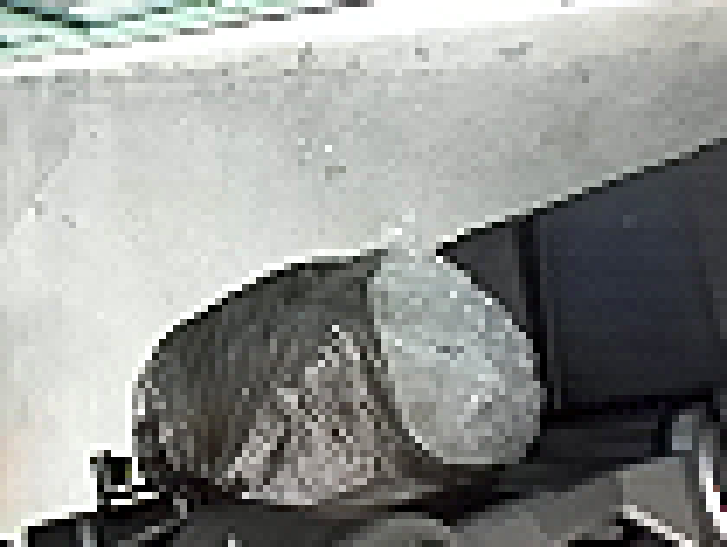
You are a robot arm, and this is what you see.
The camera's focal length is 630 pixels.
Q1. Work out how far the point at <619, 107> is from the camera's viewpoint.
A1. Close to 89.2 centimeters.

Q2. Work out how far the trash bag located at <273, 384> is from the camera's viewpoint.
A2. Close to 49.7 centimeters.

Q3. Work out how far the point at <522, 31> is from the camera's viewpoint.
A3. Close to 99.7 centimeters.

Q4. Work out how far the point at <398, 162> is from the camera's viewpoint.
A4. Close to 120.8 centimeters.

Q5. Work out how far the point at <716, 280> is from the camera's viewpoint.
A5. Close to 55.5 centimeters.

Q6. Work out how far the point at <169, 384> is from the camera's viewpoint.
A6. Close to 55.0 centimeters.

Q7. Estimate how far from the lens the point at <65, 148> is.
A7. About 250.5 centimeters.

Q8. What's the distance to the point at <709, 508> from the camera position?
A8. Roughly 47.1 centimeters.

